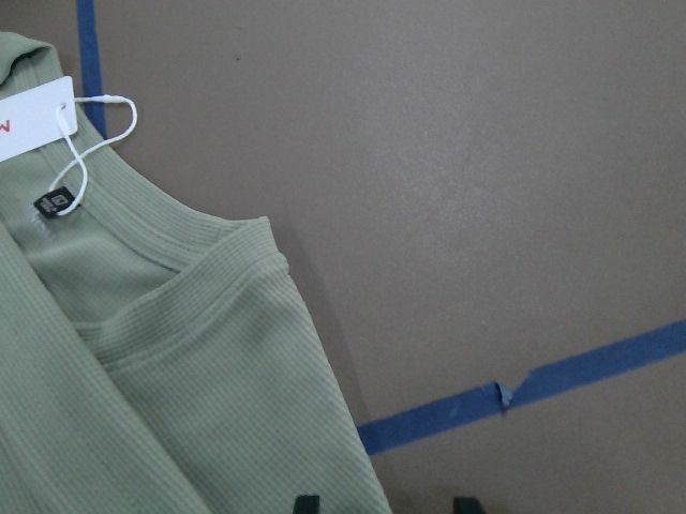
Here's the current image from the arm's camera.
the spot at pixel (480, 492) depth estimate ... 14.7 centimetres
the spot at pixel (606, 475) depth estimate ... 14.3 centimetres
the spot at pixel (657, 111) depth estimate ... 19.5 centimetres
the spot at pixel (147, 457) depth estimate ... 16.2 centimetres
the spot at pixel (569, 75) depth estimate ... 20.8 centimetres
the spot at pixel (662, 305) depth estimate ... 16.4 centimetres
